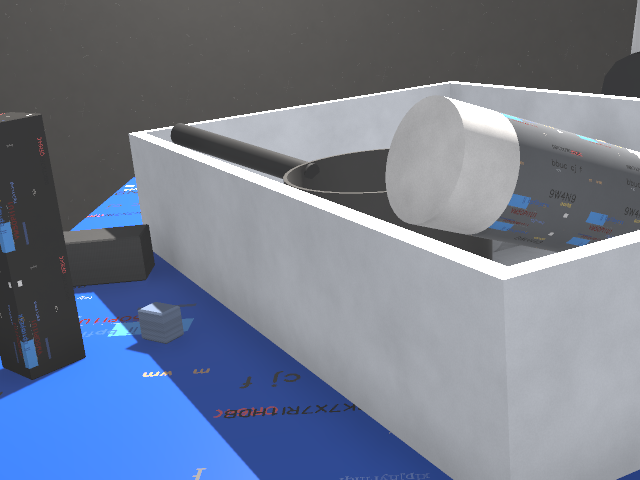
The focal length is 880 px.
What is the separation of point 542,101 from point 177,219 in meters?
0.394

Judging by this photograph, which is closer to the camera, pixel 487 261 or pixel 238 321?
pixel 487 261

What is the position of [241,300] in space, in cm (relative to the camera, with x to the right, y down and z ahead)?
(-6.1, 4.7, 68.5)

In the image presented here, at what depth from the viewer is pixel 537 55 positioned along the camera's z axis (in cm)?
334.8

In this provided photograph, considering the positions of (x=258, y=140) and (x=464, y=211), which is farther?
(x=258, y=140)

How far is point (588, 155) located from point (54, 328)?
14.99 inches

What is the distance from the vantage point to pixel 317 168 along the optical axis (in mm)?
777

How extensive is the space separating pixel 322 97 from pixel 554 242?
107.78 inches

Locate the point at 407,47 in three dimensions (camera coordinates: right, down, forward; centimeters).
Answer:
(32.3, -71.1, 323.9)

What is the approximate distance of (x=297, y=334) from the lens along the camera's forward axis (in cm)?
59.5

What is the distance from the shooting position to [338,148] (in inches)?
39.06

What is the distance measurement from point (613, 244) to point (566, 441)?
3.73 inches

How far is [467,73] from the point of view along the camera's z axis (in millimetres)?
3311

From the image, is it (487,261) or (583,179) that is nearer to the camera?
(487,261)

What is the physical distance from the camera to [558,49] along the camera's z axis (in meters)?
3.358

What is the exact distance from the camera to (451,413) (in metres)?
0.435

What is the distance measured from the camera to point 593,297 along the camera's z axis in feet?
1.311

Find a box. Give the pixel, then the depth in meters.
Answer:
(33, 257), 0.605 meters
